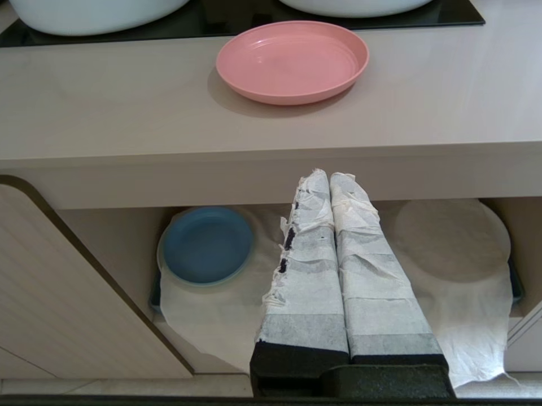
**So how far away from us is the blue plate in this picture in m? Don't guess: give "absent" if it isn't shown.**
0.842 m or so.

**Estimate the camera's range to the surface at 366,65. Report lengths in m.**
That's 0.455 m.

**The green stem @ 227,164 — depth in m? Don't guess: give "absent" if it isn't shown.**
absent

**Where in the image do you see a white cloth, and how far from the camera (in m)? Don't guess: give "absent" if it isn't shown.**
218,316, 0.772 m

